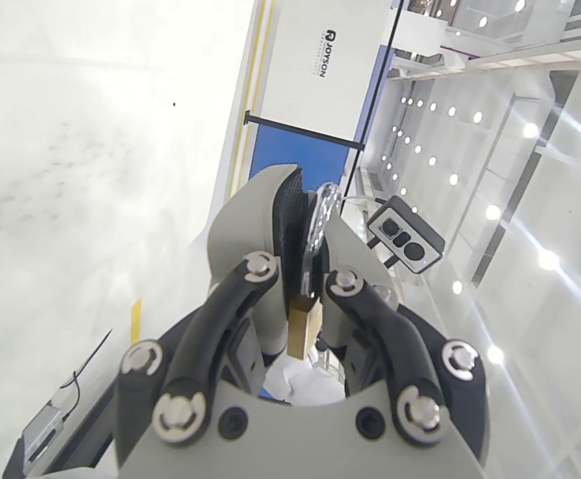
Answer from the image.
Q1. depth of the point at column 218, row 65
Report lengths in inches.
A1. Around 18.5 in.

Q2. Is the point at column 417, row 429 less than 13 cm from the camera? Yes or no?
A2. Yes

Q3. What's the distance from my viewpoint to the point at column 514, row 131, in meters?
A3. About 5.155 m.

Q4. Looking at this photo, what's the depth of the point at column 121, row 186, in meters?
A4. About 0.333 m.

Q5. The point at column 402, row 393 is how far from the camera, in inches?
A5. 2.6 in.

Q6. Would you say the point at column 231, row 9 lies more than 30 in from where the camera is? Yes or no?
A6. No

